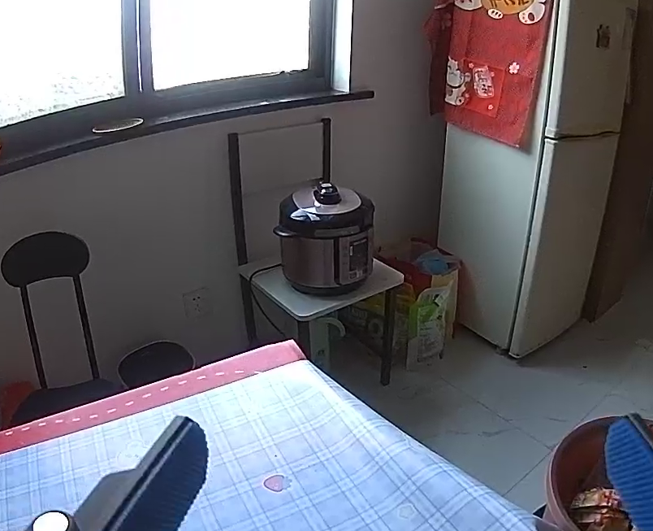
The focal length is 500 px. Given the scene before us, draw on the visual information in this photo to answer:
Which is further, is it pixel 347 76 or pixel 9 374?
pixel 347 76

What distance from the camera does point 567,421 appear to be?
1.49 metres

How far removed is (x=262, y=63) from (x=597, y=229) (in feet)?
4.59

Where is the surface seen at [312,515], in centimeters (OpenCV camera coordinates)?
(-2.2, 25.9, 47.7)

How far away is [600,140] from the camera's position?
1.53 m

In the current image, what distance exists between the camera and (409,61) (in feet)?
5.62

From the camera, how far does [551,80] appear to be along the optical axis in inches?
52.25

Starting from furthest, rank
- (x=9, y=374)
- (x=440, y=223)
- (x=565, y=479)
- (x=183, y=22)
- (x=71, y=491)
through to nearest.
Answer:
(x=440, y=223), (x=183, y=22), (x=9, y=374), (x=565, y=479), (x=71, y=491)

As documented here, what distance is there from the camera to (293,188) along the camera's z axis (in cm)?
167.1

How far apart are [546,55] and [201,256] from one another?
4.045 ft

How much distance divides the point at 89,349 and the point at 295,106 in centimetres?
94.0

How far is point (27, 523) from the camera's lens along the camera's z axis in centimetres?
44.9

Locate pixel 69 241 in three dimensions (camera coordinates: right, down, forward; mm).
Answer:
(-619, -61, 1085)

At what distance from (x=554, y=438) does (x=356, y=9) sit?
1.57 meters

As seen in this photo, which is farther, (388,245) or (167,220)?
(388,245)

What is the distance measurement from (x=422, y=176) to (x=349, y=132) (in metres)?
0.42

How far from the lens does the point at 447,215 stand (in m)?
1.87

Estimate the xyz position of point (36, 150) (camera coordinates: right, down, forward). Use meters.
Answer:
(-0.795, -0.308, 1.168)

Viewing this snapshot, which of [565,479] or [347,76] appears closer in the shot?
[565,479]

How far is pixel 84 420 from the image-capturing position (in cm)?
60.8

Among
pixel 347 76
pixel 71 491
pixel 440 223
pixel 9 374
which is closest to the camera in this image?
pixel 71 491

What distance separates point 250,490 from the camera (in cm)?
50.9

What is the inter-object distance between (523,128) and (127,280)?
130.6 centimetres
